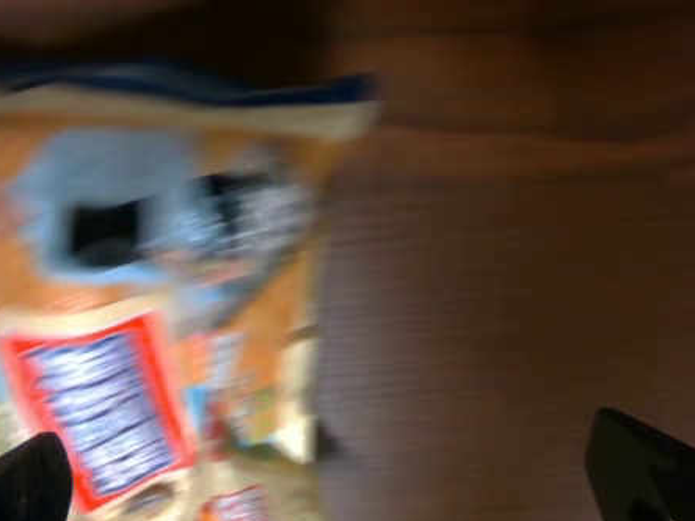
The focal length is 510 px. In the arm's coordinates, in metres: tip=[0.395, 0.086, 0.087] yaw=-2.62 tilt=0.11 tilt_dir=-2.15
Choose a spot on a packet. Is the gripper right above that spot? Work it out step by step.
Packet: at (107, 185)
Spot straight below the gripper: (289, 278)
Offset right in the image ≈ -0.050 m
Offset up in the image ≈ 0.040 m
Image right, in the arm's axes = (cos(yaw), sin(yaw)) = (cos(-2.62), sin(-2.62)) = (-0.867, -0.498)
Image up, in the arm's axes = (-sin(yaw), cos(yaw)) = (0.498, -0.867)
Move = offset right × image right + offset up × image up = -0.050 × (-0.867, -0.498) + 0.040 × (0.498, -0.867) = (0.063, -0.010) m
Target = tip + move = (0.395, 0.086) + (0.063, -0.010) = (0.458, 0.076) m
Distance to move = √(0.063² + (-0.010)²) = 0.064 m
Lined up (within 0.02 m)? 0.064 ≥ 0.02, so no
